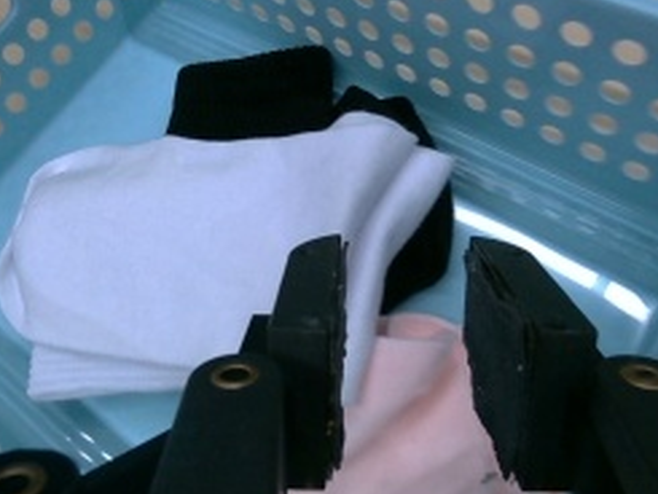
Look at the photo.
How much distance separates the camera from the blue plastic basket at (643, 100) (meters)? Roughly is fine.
0.16

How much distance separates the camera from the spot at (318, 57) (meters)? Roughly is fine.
0.24

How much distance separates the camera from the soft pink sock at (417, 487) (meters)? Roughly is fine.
0.17

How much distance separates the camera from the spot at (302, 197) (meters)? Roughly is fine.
0.19

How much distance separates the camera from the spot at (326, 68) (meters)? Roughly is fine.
0.24

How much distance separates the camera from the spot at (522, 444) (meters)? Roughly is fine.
0.08

